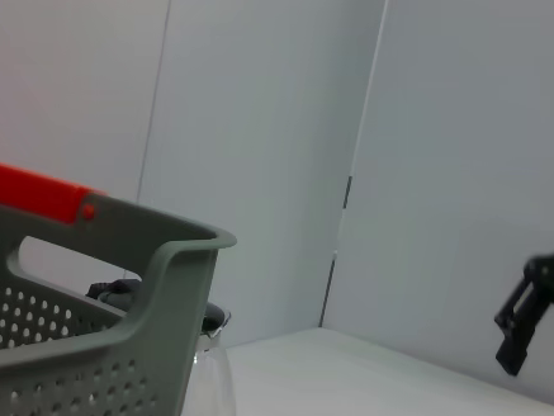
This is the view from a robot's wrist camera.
1. How far away from the viewer does the spot at pixel 530,216 sit?
90.2 cm
2. How far away from the viewer does the spot at pixel 468,90 sit?
93.3 cm
3. How far away from the viewer does the spot at pixel 491,203 sit?
92.3 cm
4. How far away from the viewer does the spot at pixel 183,299 sit?
35.2 cm
